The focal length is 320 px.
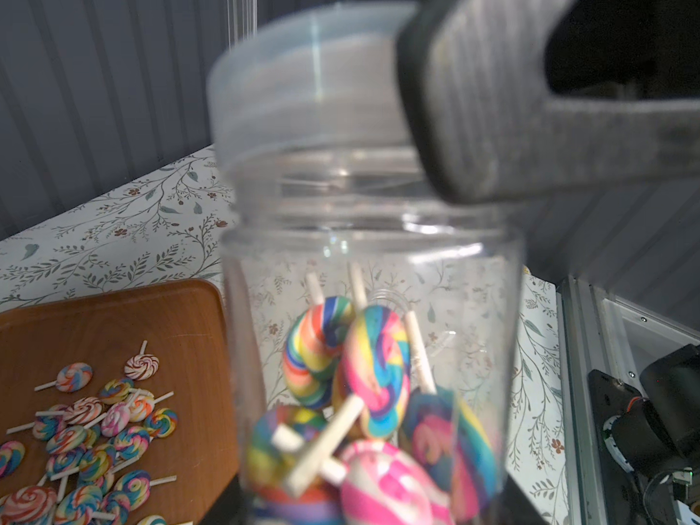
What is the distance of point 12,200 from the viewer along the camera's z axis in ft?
1.383

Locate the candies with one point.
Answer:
[370,390]

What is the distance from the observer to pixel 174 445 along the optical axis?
0.294 meters

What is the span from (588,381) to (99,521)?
54.5 centimetres

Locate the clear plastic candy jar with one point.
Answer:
(370, 259)

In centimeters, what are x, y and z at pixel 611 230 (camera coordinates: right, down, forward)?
(44.5, -5.0, 52.7)

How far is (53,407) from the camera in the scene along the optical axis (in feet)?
0.972

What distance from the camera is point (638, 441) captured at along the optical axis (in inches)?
12.85

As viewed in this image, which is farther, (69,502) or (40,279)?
(40,279)

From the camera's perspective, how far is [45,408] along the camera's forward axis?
11.68 inches

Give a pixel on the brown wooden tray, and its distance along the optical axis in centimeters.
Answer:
[80, 320], 36.0 centimeters

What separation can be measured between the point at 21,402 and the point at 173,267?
18.6 cm

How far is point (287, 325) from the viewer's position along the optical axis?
6.3 centimetres

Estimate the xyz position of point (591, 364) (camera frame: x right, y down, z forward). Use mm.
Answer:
(358, 141, 457)

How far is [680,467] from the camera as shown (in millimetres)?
303

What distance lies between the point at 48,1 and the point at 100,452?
1.460 feet

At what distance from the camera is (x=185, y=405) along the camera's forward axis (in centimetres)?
31.8

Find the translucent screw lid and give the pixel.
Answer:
[305,80]

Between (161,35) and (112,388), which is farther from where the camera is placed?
(161,35)

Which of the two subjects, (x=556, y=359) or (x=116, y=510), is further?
(x=556, y=359)

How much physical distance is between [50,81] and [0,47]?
0.050 metres
